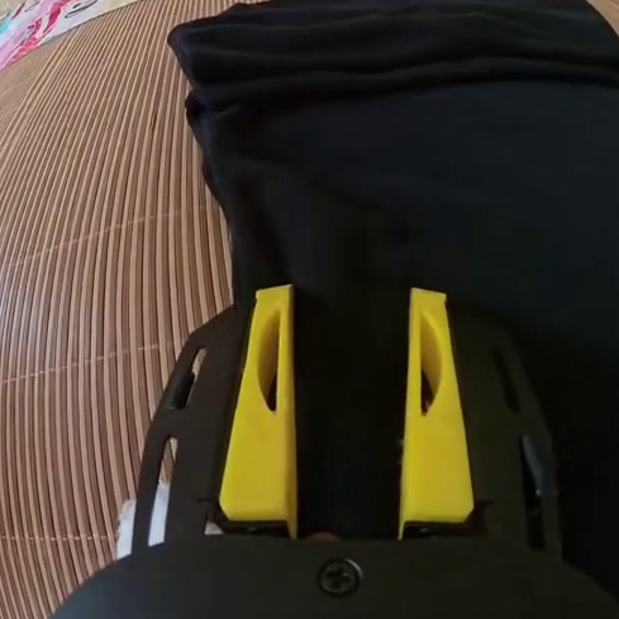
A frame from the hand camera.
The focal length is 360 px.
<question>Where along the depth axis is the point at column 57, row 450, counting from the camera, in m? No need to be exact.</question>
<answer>0.16</answer>
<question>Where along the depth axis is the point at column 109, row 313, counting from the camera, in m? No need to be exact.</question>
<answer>0.18</answer>
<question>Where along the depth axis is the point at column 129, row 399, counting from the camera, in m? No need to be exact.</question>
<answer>0.17</answer>
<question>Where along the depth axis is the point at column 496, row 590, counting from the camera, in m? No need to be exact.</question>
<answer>0.04</answer>
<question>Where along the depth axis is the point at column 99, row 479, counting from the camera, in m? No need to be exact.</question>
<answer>0.15</answer>
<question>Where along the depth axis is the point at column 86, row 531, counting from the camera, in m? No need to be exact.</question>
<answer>0.14</answer>
